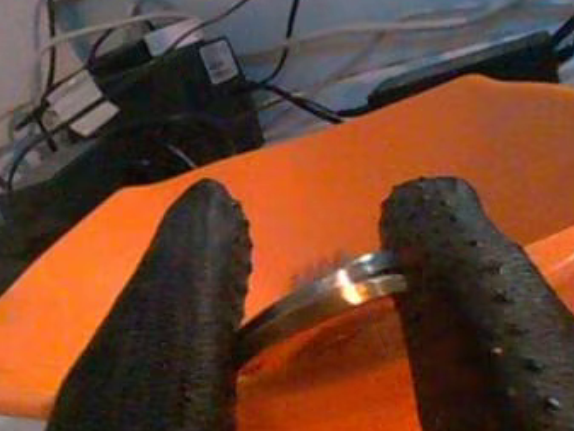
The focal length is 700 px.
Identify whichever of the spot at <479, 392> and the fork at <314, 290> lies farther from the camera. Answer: The fork at <314, 290>.
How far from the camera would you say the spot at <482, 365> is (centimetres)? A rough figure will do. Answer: ~7 cm.
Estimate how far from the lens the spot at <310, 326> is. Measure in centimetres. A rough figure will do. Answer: ~9 cm.
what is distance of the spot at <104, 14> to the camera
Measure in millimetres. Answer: ~686 mm.
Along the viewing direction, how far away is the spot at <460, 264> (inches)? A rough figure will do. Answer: ~3 in.
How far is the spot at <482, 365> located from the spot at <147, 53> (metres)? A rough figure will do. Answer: ~0.53 m.
